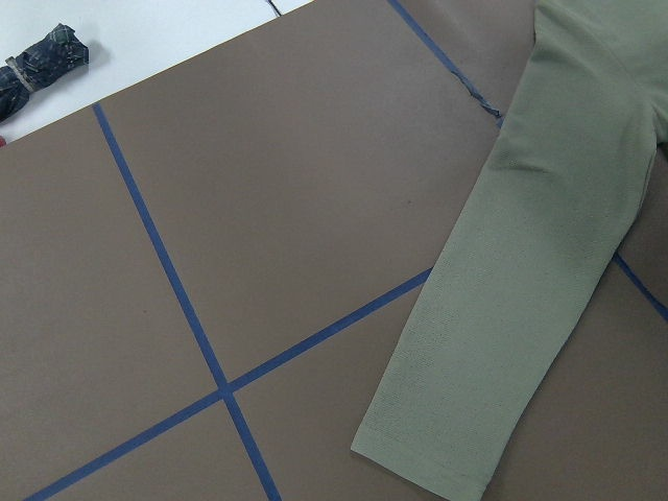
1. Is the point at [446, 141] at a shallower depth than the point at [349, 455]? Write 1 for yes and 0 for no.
0
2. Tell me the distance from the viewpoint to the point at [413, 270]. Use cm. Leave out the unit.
50
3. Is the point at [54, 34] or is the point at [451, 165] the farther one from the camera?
point at [54, 34]
